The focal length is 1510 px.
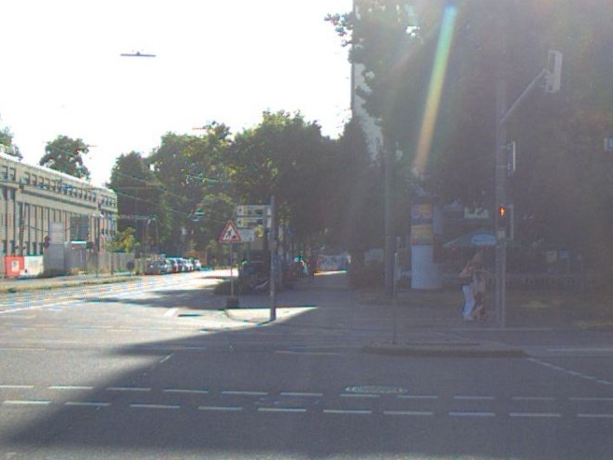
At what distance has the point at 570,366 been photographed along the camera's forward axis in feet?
72.2

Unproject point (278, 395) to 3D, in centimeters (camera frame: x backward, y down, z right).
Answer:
(-1790, 187, -32)

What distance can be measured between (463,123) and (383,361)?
89.2ft

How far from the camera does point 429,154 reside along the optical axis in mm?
49780

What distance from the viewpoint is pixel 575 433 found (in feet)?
47.4

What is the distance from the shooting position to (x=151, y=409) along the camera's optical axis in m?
15.9

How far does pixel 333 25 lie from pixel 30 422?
38995 mm

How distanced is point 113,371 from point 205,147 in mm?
58896

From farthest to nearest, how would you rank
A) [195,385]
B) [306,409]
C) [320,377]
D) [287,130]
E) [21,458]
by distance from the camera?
[287,130] > [320,377] > [195,385] > [306,409] > [21,458]

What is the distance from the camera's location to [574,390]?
18.8 metres

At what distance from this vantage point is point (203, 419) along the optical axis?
15192mm

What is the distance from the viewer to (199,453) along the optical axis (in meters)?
12.5

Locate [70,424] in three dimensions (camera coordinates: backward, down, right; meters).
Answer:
(-14.56, 1.78, -2.25)

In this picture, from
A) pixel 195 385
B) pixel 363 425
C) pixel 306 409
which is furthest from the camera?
pixel 195 385

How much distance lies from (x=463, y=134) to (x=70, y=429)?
36.3 m

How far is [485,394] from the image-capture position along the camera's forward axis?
60.6 ft

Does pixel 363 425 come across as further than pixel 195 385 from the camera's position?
No

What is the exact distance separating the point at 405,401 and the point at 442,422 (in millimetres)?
2049

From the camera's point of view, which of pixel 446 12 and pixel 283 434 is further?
pixel 446 12

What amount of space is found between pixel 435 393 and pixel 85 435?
19.6ft

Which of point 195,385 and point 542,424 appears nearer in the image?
point 542,424

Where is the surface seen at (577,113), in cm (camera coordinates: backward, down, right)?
(-4358, -323, 786)

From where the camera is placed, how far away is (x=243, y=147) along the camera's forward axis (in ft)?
251
